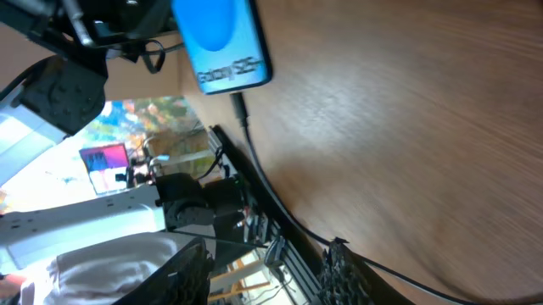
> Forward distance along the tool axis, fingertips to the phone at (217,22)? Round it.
~4 in
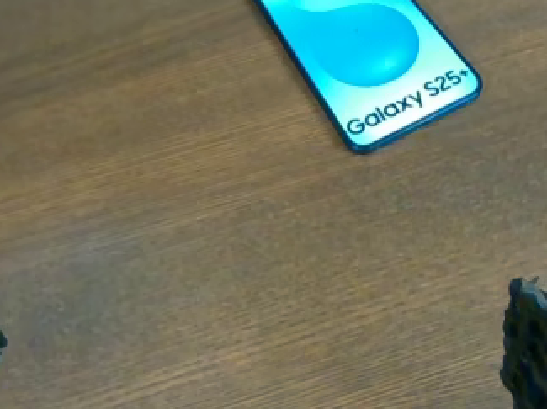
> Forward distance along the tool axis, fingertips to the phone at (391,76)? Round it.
~8 in
